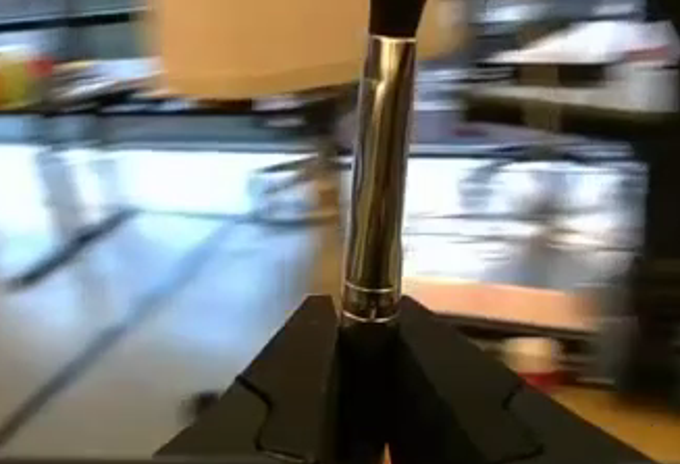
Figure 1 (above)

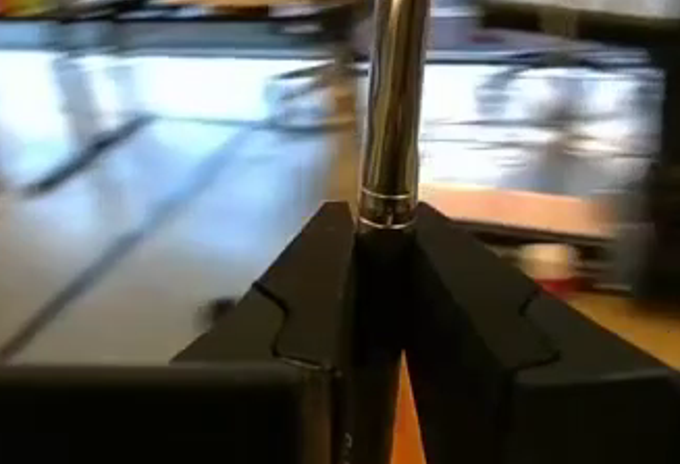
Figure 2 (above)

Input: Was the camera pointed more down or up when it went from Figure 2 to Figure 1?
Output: up
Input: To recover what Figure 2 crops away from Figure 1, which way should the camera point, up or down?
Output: up
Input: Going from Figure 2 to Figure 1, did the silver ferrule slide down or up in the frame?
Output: down
